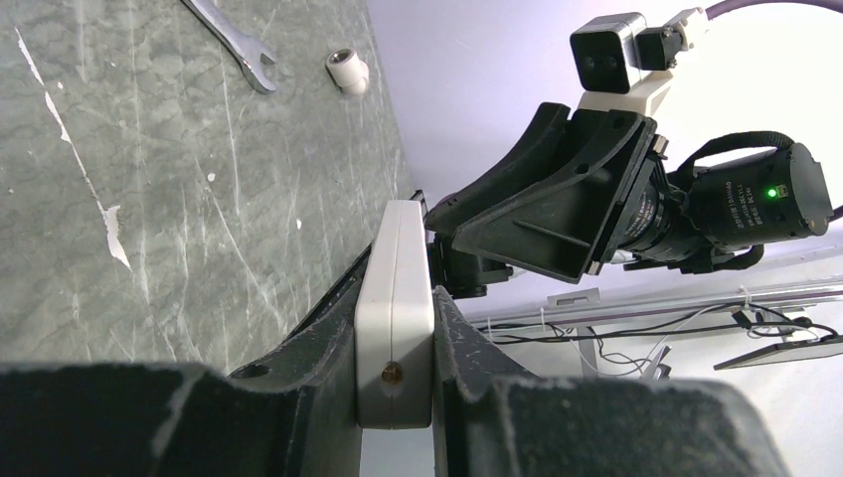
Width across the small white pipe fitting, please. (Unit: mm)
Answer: 39 millimetres.
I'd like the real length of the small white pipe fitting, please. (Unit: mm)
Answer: 57 millimetres.
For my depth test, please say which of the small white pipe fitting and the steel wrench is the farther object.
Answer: The small white pipe fitting.
